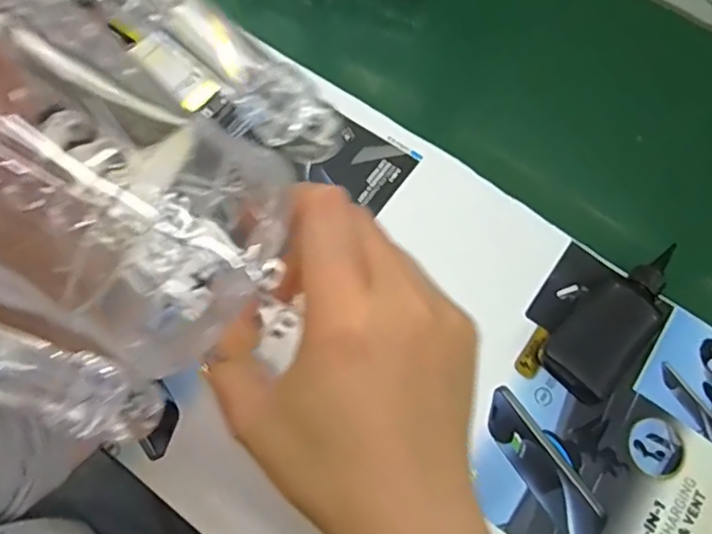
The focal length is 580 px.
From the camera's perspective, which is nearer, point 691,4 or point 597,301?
point 597,301

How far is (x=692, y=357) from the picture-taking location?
437 millimetres

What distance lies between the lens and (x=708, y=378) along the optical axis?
0.433 m

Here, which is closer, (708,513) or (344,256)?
(344,256)

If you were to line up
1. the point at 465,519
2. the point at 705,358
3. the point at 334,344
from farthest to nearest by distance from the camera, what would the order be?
1. the point at 705,358
2. the point at 465,519
3. the point at 334,344

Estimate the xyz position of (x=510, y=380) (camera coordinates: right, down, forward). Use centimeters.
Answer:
(11.4, 8.3, 42.5)

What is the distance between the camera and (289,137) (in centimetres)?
18.0

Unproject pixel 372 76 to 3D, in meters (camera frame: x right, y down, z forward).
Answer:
(0.027, -0.313, 0.949)

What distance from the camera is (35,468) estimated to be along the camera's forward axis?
301 millimetres

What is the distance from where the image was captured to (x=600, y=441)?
411 mm

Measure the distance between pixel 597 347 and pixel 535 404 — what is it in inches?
2.68

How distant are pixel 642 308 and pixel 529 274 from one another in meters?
0.090

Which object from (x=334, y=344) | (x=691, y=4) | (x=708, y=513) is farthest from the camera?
(x=691, y=4)

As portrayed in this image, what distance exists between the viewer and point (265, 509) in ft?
1.273

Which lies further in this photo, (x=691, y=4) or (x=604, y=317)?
(x=691, y=4)

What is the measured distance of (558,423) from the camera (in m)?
0.417

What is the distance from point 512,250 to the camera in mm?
465

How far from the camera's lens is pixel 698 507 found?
400mm

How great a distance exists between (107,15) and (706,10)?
0.641 metres

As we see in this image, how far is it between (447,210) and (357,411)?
1.062 ft

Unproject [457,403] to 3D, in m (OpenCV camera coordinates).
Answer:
(0.035, 0.047, 0.201)

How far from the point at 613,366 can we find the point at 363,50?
672 mm

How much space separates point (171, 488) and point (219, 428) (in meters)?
0.048
